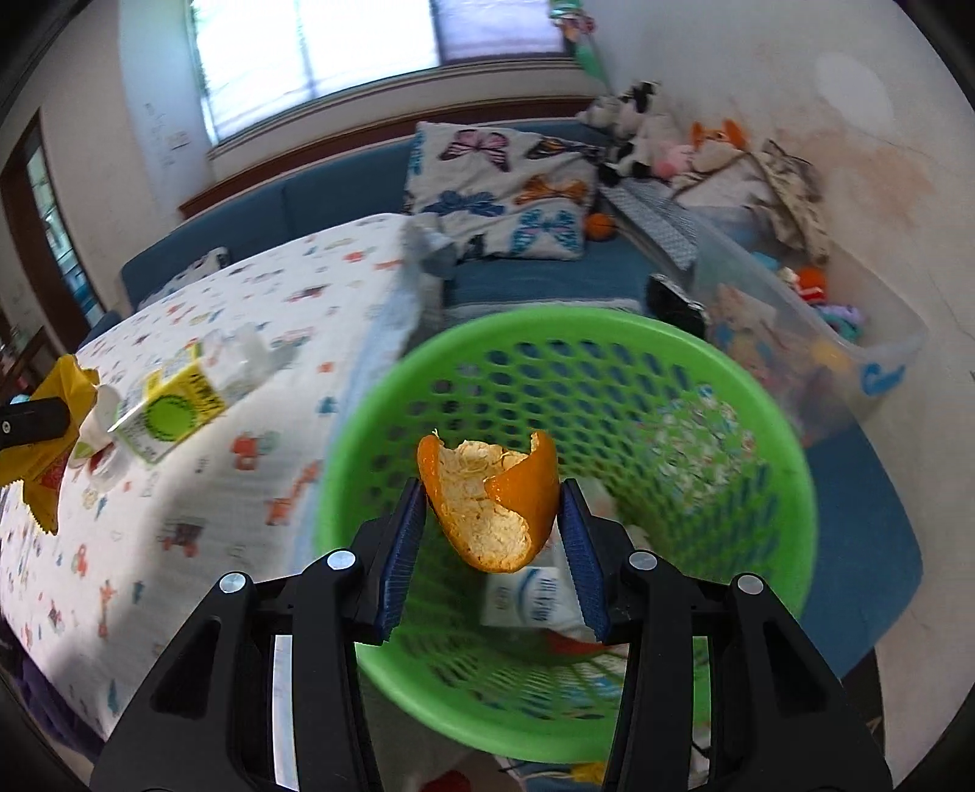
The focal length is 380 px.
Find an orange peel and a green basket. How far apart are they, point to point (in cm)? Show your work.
Orange peel: pixel (492, 496), depth ≈ 10.4 cm
Green basket: pixel (645, 408), depth ≈ 27.9 cm
Gap across the image ≈ 12.2 cm
Depth gap = 27.9 - 10.4 = 17.5 cm
Distance = √(gap across the image² + depth gap²) = √(12.2² + 17.5²) = 21.3 cm
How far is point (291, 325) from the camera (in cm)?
33.0
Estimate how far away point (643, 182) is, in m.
0.899
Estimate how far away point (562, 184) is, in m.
1.007
